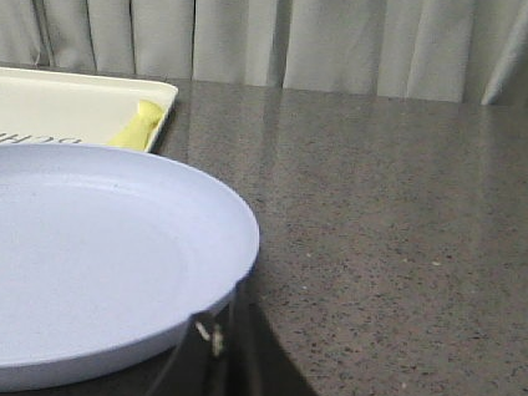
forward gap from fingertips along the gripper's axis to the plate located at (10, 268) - 19 cm
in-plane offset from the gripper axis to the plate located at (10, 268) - left by 11 cm; down by 8 cm
